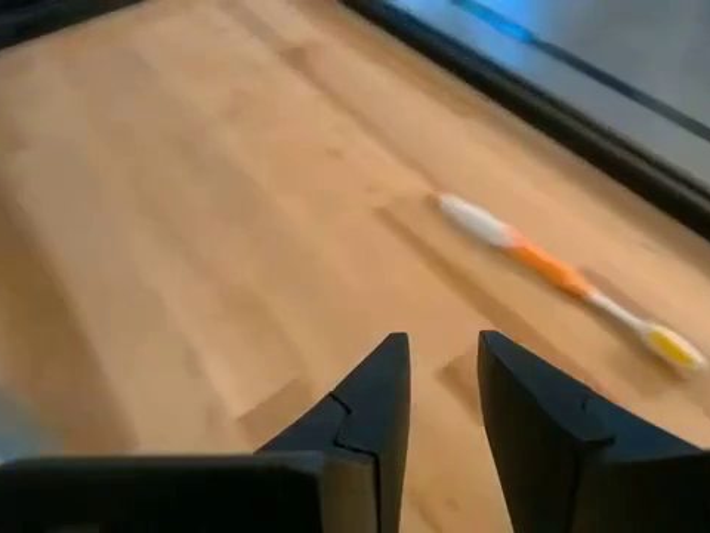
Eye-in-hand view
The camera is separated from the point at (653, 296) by 24.7 centimetres.
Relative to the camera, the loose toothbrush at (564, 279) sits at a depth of 25.9 centimetres.
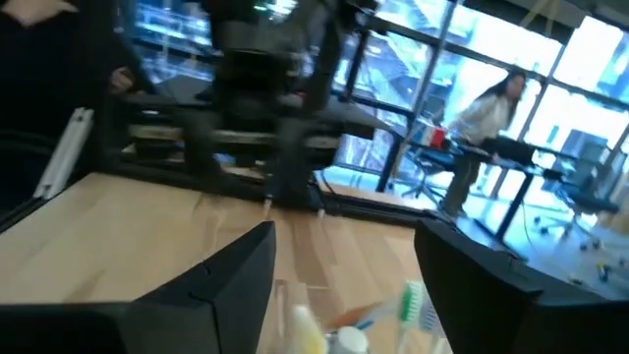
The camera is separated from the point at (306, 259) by 48.0 centimetres.
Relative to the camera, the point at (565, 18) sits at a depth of 339.0 centimetres.
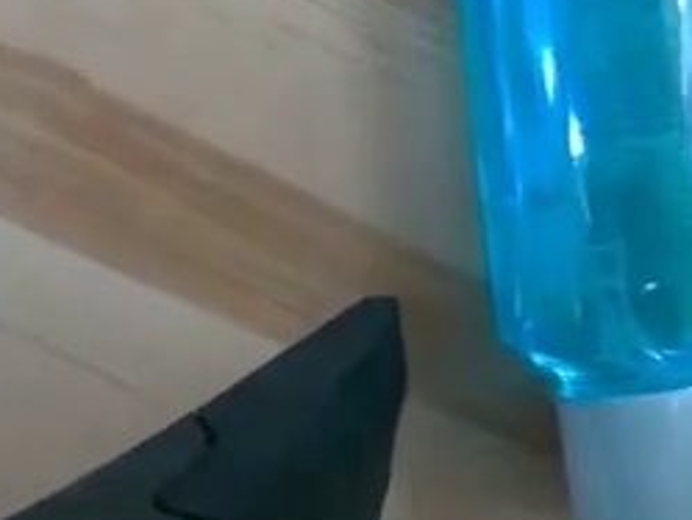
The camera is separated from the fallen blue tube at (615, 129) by 7.9 centimetres.
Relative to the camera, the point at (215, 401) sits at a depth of 8.0 centimetres.
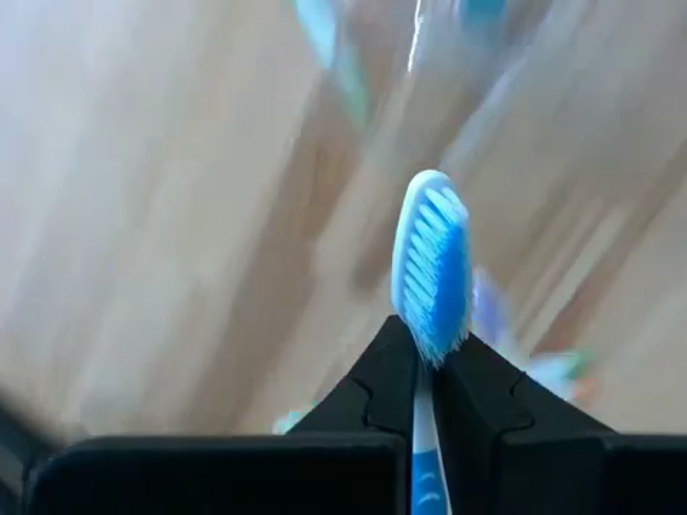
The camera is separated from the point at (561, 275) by 25.8 centimetres.
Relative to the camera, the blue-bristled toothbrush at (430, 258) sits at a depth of 8.9 centimetres.
